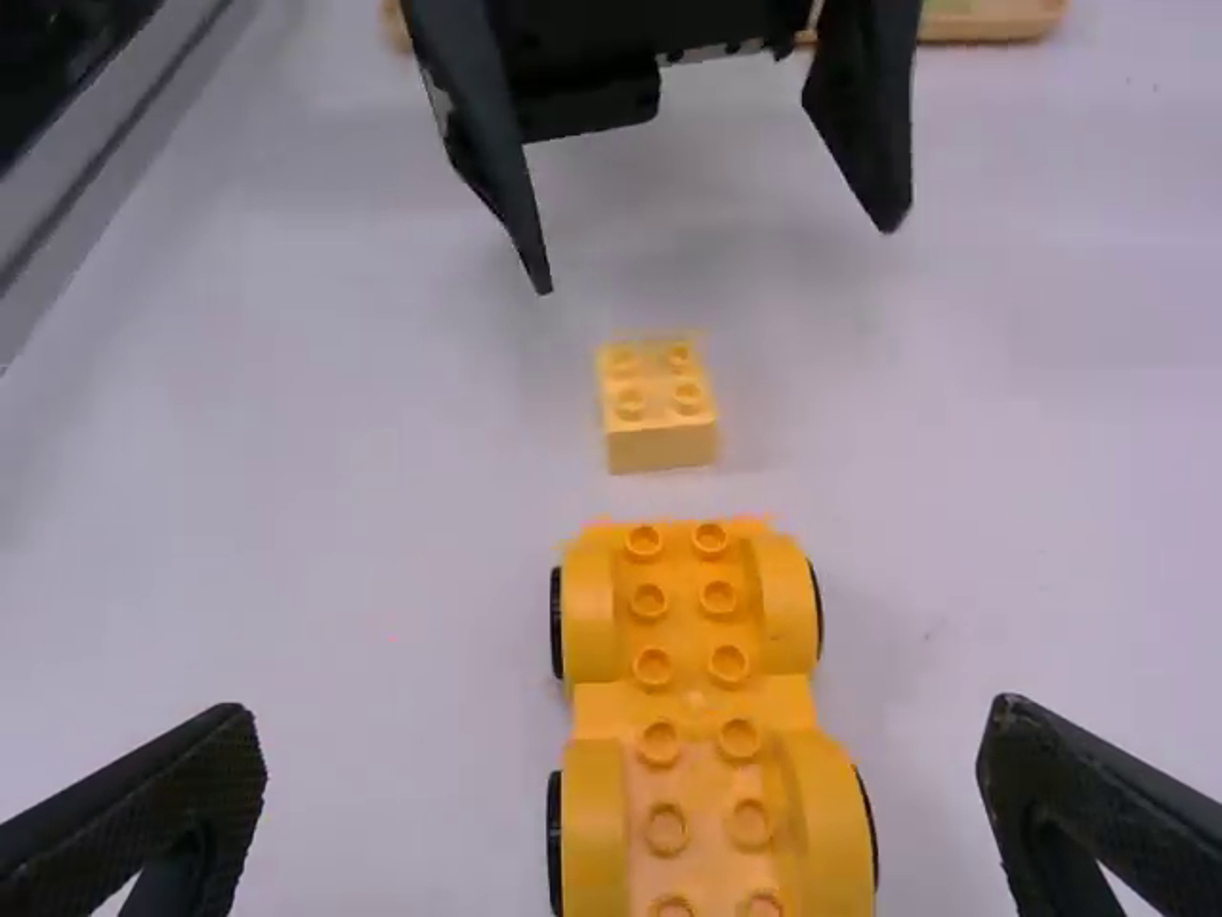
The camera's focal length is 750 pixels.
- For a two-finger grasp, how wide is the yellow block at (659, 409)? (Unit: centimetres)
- 3.2 cm
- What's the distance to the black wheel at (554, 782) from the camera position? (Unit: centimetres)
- 14.5 cm
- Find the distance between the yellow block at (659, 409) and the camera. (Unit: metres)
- 0.213 m
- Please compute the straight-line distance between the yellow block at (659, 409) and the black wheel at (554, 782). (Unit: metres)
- 0.106 m
